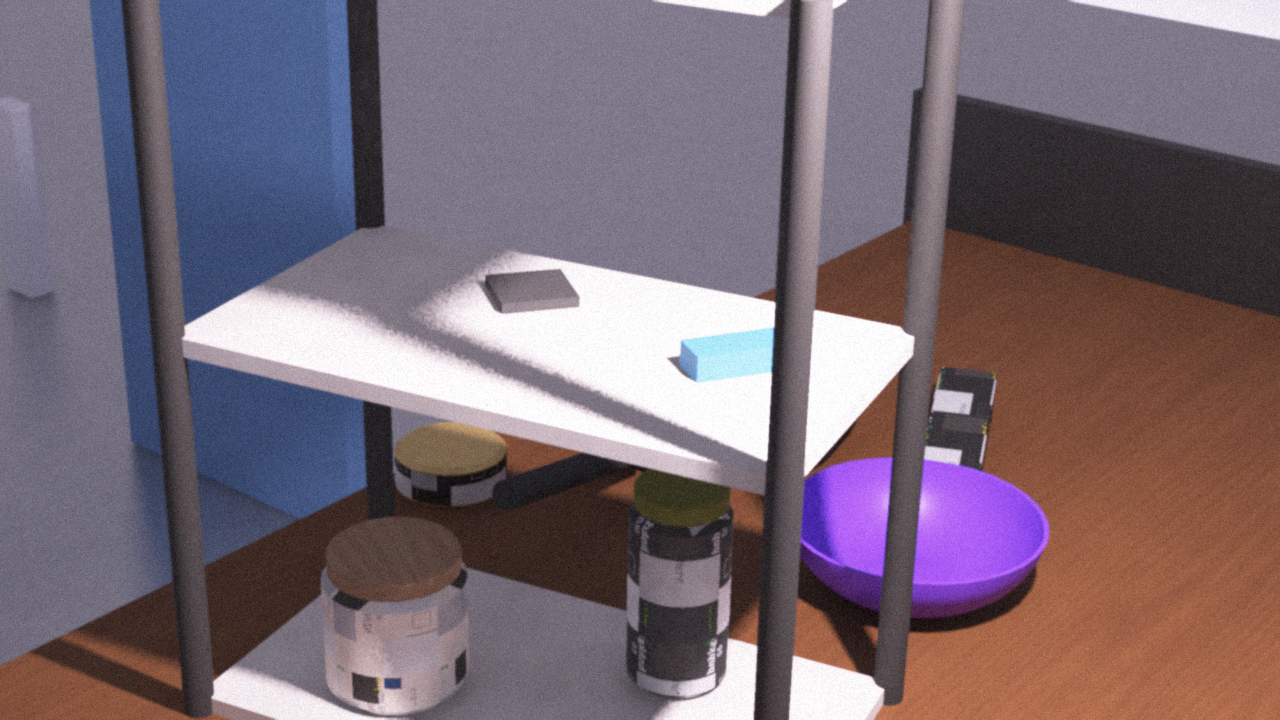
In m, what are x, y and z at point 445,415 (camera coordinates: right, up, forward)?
(-0.104, -0.030, 1.055)

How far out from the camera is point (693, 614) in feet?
3.93

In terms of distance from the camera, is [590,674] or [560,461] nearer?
[590,674]

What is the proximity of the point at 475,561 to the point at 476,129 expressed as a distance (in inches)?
134.38

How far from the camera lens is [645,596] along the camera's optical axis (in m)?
1.20

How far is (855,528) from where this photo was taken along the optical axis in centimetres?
142.4

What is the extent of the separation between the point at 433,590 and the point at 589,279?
212 millimetres

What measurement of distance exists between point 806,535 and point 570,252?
2639 millimetres

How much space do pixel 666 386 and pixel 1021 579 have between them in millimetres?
367

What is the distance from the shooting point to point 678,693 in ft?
4.00

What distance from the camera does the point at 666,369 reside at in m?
1.09

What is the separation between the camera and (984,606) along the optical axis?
1358 millimetres

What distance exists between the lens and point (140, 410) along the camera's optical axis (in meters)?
3.12

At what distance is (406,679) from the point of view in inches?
46.78

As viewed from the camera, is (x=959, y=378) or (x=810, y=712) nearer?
(x=810, y=712)

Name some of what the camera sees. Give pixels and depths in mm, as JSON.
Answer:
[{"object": "bowl", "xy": [950, 537], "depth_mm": 1421}]

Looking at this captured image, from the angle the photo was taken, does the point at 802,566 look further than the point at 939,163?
Yes

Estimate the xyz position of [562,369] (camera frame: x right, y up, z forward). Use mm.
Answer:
(-43, -5, 1090)
